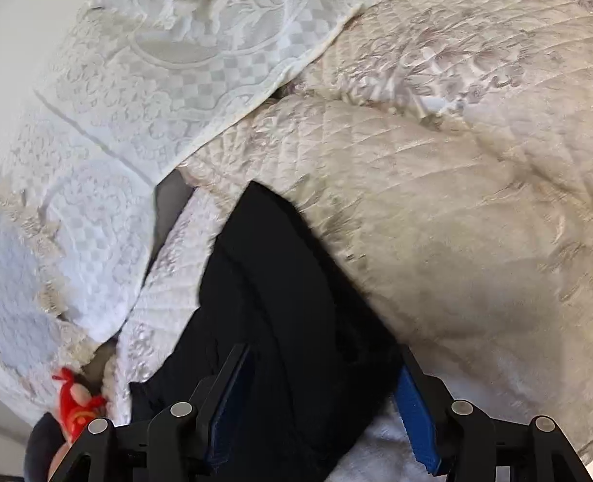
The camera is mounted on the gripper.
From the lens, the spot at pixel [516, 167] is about 0.123 m away.
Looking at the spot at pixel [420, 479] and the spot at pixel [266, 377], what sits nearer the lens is the spot at pixel [420, 479].
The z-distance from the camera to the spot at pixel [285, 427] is 0.131 m.
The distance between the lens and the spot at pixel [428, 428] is 0.063 m.
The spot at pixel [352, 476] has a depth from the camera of 0.103 m.
